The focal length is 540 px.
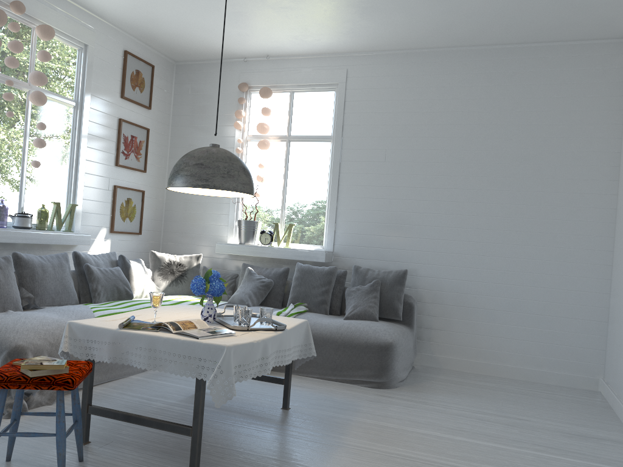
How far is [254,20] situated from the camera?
5.89m

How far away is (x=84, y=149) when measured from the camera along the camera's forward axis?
6.04 m

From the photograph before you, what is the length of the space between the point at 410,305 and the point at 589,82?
304 centimetres

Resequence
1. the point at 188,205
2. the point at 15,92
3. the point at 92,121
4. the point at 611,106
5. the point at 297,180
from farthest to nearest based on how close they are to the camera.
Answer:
the point at 188,205, the point at 297,180, the point at 92,121, the point at 611,106, the point at 15,92

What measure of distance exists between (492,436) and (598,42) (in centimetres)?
432

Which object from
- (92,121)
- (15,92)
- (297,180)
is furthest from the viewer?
(297,180)

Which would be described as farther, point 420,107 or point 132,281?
point 420,107

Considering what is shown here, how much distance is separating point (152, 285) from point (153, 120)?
7.54 feet

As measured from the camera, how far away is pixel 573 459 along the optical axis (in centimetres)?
358

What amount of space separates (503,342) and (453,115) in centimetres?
262

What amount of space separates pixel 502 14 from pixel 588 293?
299 centimetres

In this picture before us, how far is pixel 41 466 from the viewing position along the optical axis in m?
2.88

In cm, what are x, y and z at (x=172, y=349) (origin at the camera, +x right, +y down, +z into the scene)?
(-76, 58, 297)

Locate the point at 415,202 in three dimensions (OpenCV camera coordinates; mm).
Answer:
(1218, -483, 6335)

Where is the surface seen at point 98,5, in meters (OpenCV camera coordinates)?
(-2.29, -2.56, 5.80)

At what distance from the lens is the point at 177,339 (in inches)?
117

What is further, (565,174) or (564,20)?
(565,174)

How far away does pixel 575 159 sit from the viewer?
5765mm

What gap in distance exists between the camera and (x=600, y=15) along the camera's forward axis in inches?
202

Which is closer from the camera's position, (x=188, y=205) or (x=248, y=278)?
(x=248, y=278)

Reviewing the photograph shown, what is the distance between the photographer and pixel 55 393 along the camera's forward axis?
13.0 ft

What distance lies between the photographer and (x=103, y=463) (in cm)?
297

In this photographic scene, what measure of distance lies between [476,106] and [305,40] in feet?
6.96
